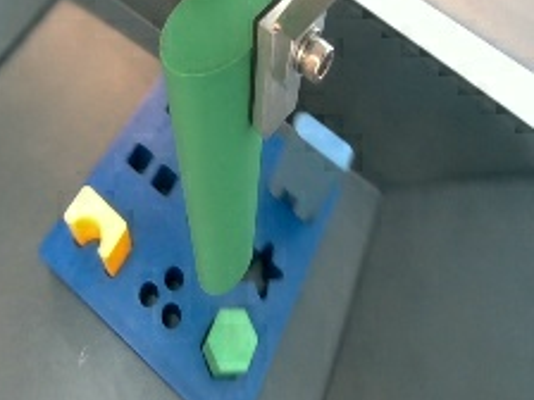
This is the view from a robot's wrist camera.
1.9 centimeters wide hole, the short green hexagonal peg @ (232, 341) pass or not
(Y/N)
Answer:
N
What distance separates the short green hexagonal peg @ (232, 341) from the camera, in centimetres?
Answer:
30.2
